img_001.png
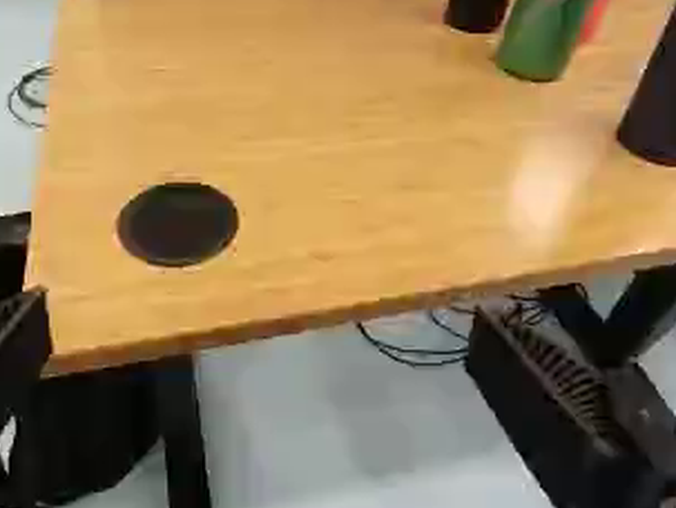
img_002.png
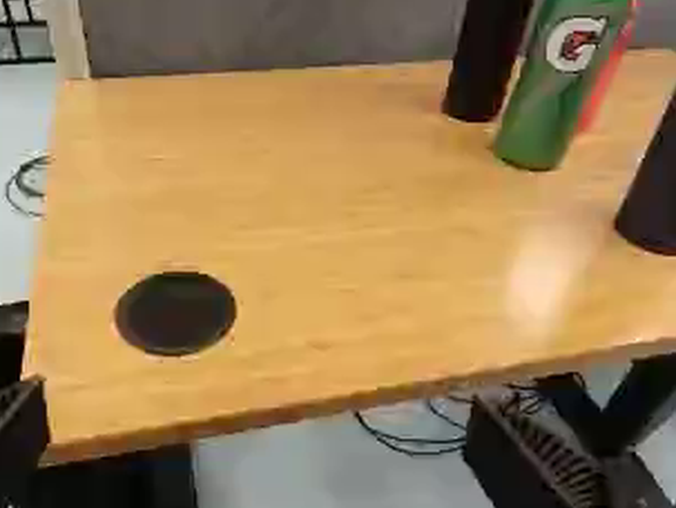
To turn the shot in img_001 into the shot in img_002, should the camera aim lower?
no
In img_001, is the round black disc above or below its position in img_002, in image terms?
above
